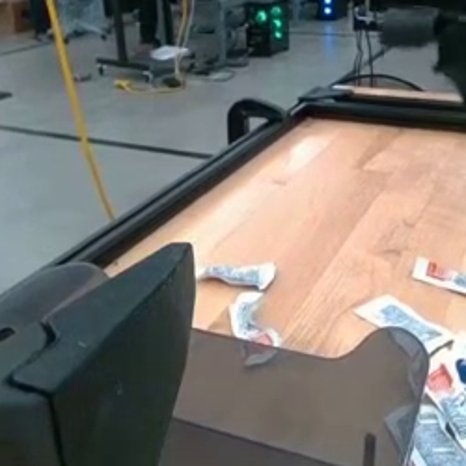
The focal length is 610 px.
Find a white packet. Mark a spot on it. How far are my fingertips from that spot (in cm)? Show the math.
Where the fingertips would meet: at (355, 261), depth ≈ 11.0 cm
White packet: at (388, 314), depth ≈ 39.6 cm
Ahead = object depth − fingertip depth = 39.6 − 11.0 = 28.6 cm
Right of the fingertips ≈ 4.8 cm
Down from the fingertips ≈ 8.5 cm
Straight-line distance = √(ahead² + right² + down²) = √(28.6² + 4.8² + 8.5²) = 30.2 cm
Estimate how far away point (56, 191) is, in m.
2.680
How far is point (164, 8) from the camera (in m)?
4.658
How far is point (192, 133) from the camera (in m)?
3.350
